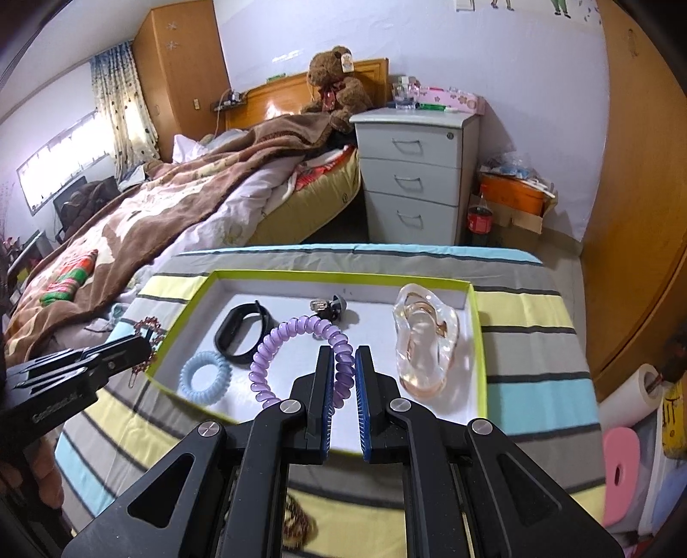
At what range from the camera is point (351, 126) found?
2.898 feet

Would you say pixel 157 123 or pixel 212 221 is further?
pixel 157 123

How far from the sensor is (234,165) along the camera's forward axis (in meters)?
0.868

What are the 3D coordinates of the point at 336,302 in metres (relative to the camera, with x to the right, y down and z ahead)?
(-0.005, 0.013, 0.243)

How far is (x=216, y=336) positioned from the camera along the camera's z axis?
0.754ft

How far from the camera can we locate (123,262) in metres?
0.521

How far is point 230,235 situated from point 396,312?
0.551 m

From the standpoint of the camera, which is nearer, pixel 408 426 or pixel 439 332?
pixel 408 426

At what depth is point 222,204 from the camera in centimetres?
66.9

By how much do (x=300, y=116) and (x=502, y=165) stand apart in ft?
2.982

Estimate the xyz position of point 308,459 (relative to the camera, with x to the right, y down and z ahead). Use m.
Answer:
(-0.010, 0.049, 0.064)

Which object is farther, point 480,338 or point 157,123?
point 157,123

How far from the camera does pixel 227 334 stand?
0.237 meters

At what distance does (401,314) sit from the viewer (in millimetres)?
198

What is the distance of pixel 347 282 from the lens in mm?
253

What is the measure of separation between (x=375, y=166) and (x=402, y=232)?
0.290 meters

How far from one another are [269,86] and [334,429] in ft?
6.338

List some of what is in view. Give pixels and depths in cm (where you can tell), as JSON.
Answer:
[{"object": "black wristband", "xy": [242, 328], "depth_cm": 25.7}, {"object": "purple spiral hair tie", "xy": [296, 343]}, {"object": "blue spiral tie", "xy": [205, 377]}, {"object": "small dark clip", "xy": [331, 305], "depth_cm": 24.3}]
